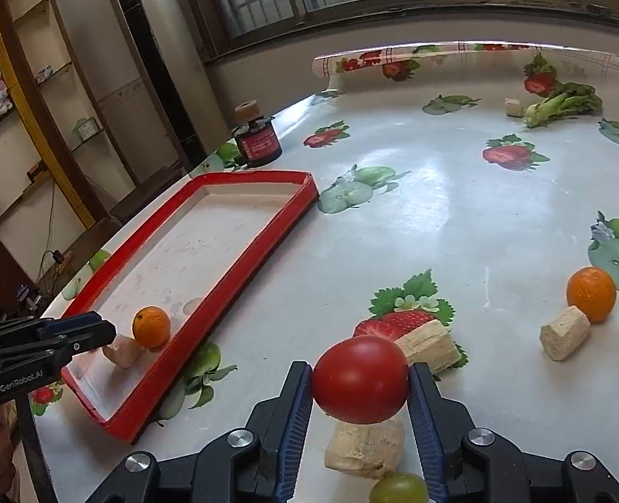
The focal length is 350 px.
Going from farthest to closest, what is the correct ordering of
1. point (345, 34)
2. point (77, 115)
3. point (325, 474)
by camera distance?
point (77, 115)
point (345, 34)
point (325, 474)

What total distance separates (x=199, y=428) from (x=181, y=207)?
318 millimetres

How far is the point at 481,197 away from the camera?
0.947 feet

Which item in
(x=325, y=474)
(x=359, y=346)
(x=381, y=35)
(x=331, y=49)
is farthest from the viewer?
(x=331, y=49)

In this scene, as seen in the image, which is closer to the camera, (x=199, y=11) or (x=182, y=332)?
(x=182, y=332)

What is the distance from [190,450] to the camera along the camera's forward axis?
196 mm

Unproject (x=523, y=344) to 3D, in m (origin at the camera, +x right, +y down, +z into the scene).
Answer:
(0.127, 0.054, 0.175)

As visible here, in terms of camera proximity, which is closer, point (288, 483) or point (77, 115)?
point (288, 483)

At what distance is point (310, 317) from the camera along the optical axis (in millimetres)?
251

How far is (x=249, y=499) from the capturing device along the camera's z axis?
60 millimetres

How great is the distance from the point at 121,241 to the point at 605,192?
0.58 meters

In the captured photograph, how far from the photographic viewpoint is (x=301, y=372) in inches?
4.22

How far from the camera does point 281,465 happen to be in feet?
0.22

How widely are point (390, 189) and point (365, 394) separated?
0.889 ft

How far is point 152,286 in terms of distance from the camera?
35.3 centimetres

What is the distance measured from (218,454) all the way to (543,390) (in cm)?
17.3

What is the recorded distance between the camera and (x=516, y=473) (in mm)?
51

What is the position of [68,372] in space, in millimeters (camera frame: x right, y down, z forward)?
(-244, 110, 272)

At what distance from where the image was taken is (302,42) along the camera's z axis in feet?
5.01

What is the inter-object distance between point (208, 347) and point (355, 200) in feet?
0.65

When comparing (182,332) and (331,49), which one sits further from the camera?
(331,49)

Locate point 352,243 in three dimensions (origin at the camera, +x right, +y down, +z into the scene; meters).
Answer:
(0.036, -0.007, 0.297)

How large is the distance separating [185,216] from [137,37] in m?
1.76
